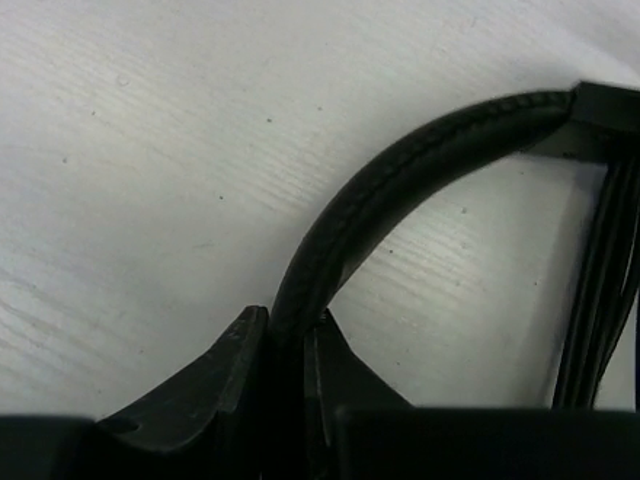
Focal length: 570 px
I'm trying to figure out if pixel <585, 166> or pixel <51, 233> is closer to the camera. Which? Pixel <51, 233>
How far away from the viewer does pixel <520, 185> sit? 6.5 inches
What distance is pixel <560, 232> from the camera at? 6.6 inches
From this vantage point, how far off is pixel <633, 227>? 6.2 inches
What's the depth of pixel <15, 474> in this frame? 1.2 inches
